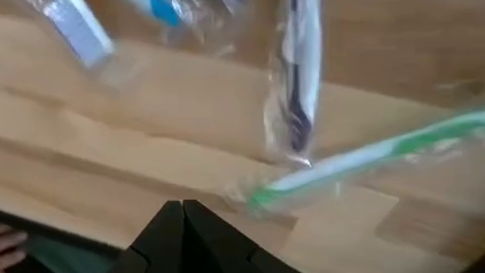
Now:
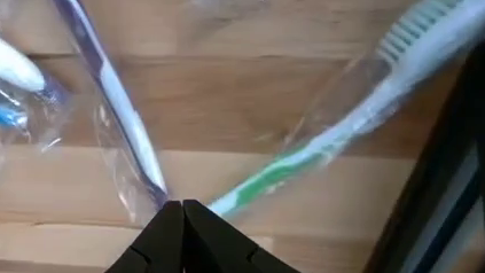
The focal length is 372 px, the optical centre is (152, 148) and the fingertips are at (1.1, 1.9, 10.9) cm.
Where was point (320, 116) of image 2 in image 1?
out of view
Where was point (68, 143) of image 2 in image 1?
[230, 55]
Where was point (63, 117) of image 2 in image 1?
[234, 25]
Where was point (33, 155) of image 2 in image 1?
[184, 62]
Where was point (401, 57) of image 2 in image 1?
out of view
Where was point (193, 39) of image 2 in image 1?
out of view
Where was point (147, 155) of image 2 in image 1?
[310, 82]
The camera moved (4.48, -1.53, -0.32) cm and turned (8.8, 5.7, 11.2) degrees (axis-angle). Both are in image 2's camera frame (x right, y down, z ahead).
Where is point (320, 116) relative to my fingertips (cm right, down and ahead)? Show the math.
Match in image 1: out of view, so can't triangulate
Depth by eye ≈ 13.9 cm
Right of the camera = (x - centre x) · depth / focal length = (320 - 152) · 13.9 / 372 = 6.3 cm
Down from the camera = (y - centre y) · depth / focal length = (116 - 148) · 13.9 / 372 = -1.2 cm
Offset = (right, down, depth) - fingertips = (6.3, -1.2, 13.9) - (1.1, 1.9, 10.9) = (5.2, -3.1, 3.0) cm
Between the fingers? no
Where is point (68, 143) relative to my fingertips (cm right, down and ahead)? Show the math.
Match in image 1: (230, 55)
Lens distortion: small
Corrected for the turn = (230, 55) rotated by (-8.8, -5.7, -11.2) degrees = (177, 105)
Disparity in x = 177 - 68 = 109 px
Pixels from centre = 177 - 152 = 25 px
Depth = (focal length · move right - pixels from centre · move ahead) / disparity = (372 · 4.48 - 25 · (-0.32)) / 109 = (1666.56 - (-8)) / 109 = 1674.56 / 109 = 15.4 cm
Right of the camera = (x - centre x) · depth / focal length = (68 - 152) · 15.4 / 372 = -3.5 cm
Down from the camera = (y - centre y) · depth / focal length = (143 - 148) · 15.4 / 372 = -0.2 cm
Offset = (right, down, depth) - fingertips = (-3.5, -0.2, 15.4) - (1.1, 1.9, 10.9) = (-4.6, -2.1, 4.5) cm
Between the fingers? no
